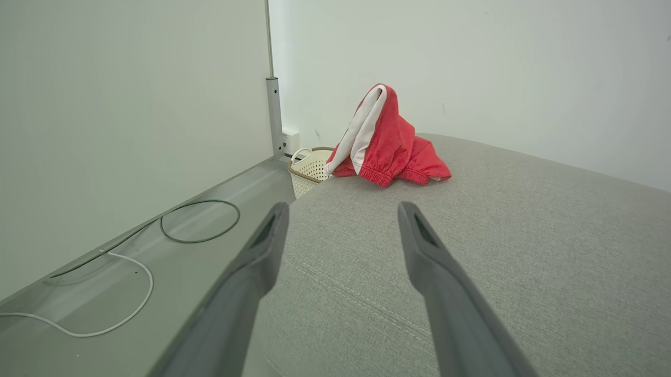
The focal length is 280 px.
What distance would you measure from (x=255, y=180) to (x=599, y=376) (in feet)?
3.317

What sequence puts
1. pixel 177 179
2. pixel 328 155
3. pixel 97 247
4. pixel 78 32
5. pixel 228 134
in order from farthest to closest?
pixel 328 155, pixel 228 134, pixel 177 179, pixel 97 247, pixel 78 32

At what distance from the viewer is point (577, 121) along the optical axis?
1.837ft

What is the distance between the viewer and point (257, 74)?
866 millimetres

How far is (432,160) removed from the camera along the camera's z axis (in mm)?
377

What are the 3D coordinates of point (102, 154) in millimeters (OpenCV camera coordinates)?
(-501, -74, 580)

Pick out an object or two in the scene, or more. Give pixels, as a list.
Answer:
- white cable (89, 335)

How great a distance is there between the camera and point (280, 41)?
91.4cm

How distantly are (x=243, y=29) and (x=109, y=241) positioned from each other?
2.167 ft

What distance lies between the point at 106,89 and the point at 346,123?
615 millimetres

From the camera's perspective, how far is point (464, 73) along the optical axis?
652mm

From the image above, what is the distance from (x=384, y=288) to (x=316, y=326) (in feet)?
0.253

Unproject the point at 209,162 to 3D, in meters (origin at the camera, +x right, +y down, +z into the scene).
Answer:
(-0.373, -0.079, 0.816)

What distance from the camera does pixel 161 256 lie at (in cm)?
70.3

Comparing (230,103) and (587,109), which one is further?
(230,103)

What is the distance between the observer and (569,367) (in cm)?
19.8

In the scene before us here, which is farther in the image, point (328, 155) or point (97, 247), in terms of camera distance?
point (328, 155)

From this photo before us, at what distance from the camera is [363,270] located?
0.940 ft
